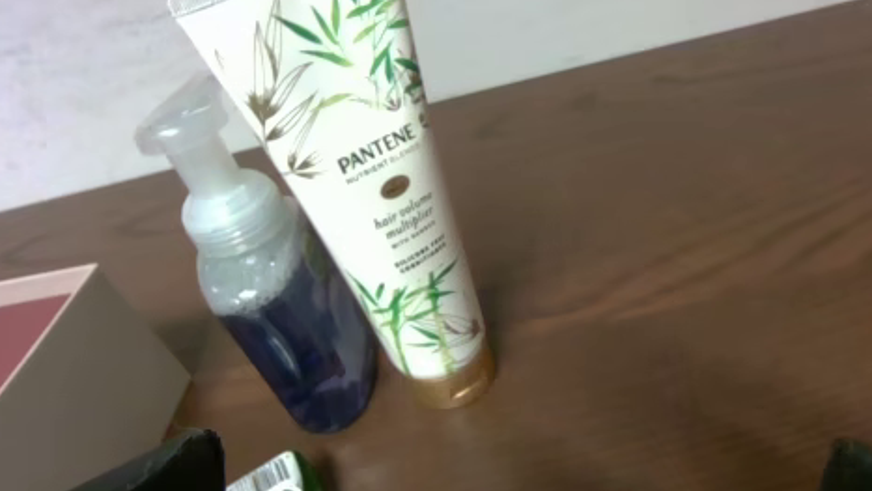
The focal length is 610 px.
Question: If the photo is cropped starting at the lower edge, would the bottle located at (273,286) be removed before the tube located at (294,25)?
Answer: Yes

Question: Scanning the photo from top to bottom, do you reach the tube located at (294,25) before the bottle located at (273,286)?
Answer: Yes

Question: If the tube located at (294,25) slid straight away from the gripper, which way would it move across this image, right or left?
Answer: Left

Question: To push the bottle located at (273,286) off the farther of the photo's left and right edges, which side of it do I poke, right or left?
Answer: Left

